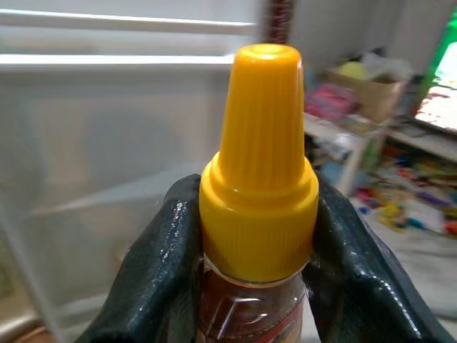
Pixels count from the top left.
Prompt: Let me know the length of the yellow cap.
Response: About 5.7 centimeters.

Prompt: how wide would u say the yellow cap is
Response: That'd be about 2.3 centimeters.

Prompt: Estimate how far from the lens the yellow cap is.
Response: I'd say 6.0 centimeters.

